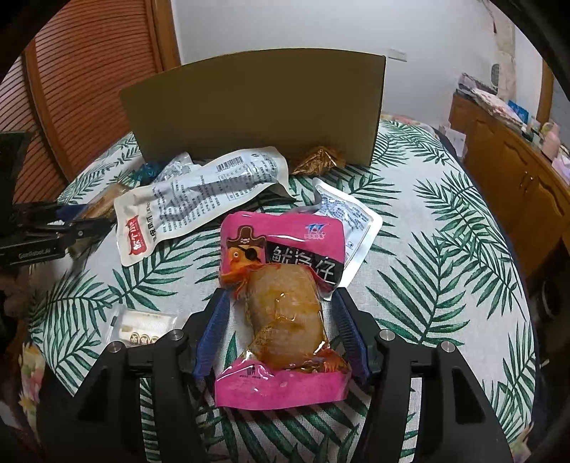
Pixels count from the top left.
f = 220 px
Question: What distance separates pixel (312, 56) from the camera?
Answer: 138 mm

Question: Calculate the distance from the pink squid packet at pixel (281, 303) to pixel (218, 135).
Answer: 204 mm

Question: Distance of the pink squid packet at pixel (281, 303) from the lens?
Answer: 94 mm

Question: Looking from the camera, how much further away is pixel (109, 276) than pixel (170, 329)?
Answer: 40 mm

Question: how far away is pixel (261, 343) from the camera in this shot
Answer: 86 mm

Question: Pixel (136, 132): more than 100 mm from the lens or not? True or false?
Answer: True

